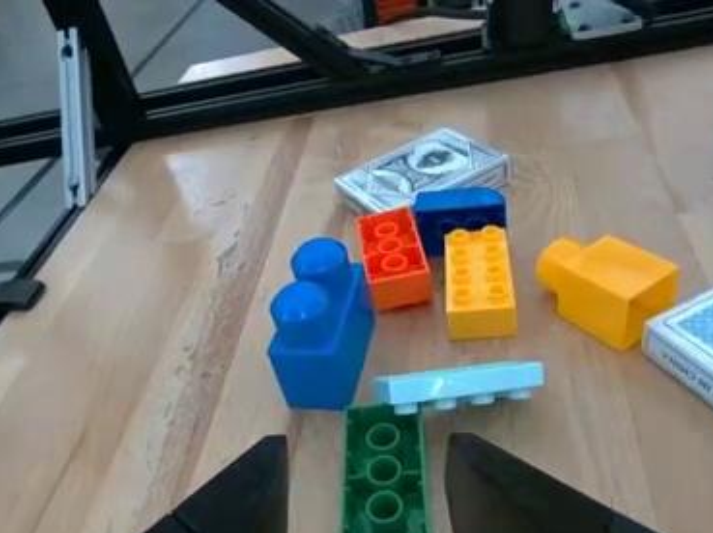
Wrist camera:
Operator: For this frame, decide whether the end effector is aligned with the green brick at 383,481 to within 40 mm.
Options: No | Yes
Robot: No
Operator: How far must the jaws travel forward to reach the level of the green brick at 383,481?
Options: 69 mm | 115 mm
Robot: 115 mm
